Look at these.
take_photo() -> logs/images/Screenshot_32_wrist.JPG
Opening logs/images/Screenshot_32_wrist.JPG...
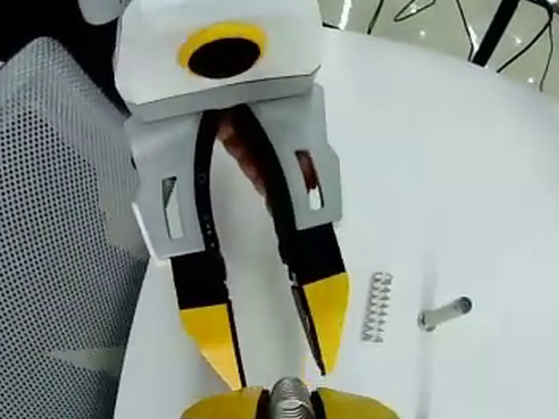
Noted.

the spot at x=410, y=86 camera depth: 38.5 centimeters
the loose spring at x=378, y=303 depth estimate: 24.5 centimeters
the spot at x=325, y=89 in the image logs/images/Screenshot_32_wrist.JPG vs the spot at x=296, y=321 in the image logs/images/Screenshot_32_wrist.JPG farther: the spot at x=325, y=89 in the image logs/images/Screenshot_32_wrist.JPG
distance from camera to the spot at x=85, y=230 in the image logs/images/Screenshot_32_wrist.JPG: 21.8 centimeters
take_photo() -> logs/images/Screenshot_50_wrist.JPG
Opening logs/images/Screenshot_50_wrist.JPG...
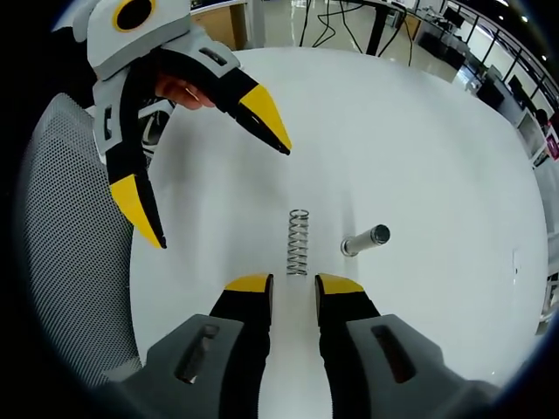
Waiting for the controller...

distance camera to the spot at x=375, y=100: 23.0 centimeters
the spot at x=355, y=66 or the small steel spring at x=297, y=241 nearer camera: the small steel spring at x=297, y=241
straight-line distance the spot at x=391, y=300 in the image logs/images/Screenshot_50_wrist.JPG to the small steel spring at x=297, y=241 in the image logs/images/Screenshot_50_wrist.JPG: 10.2 centimeters
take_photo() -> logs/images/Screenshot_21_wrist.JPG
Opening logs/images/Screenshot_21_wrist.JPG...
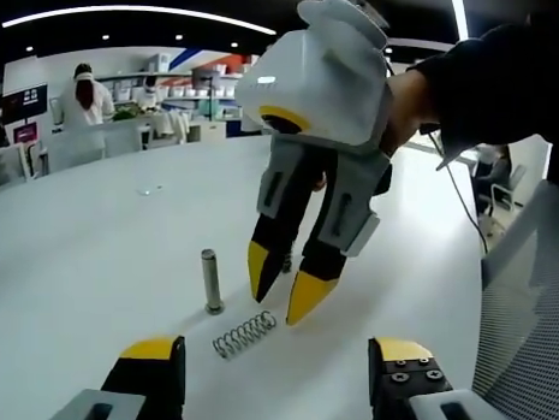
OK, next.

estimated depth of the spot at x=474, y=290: 24.3 centimeters
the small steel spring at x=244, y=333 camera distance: 18.2 centimeters
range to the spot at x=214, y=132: 269.9 centimeters
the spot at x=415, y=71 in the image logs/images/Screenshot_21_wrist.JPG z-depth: 16.8 centimeters
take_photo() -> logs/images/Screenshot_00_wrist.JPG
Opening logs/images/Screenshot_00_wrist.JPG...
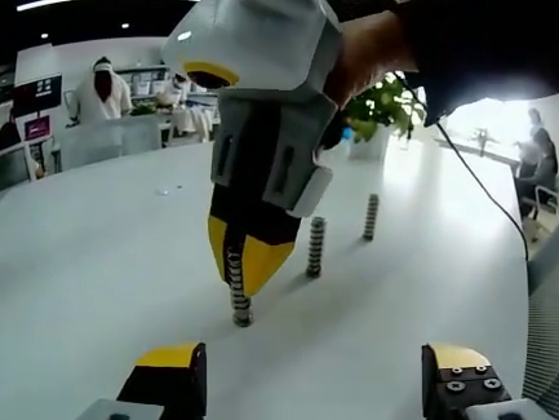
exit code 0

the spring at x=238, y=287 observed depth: 18.0 centimeters
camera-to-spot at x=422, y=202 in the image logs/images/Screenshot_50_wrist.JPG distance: 16.7 centimeters
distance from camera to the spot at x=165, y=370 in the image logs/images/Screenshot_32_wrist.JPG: 20.9 centimeters
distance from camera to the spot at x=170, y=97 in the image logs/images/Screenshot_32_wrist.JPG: 11.2 centimeters
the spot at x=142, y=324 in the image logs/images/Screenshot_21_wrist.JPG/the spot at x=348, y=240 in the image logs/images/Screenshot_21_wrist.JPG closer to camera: the spot at x=348, y=240 in the image logs/images/Screenshot_21_wrist.JPG
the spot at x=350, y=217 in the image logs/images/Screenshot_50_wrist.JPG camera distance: 15.9 centimeters
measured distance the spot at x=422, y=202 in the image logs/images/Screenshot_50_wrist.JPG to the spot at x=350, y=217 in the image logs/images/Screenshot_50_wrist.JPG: 9.7 centimeters
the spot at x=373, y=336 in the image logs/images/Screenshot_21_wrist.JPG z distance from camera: 18.7 centimeters
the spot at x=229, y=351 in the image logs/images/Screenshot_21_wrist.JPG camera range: 16.5 centimeters
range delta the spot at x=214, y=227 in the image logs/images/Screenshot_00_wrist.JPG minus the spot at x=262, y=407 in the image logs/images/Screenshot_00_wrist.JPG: 5.6 centimeters
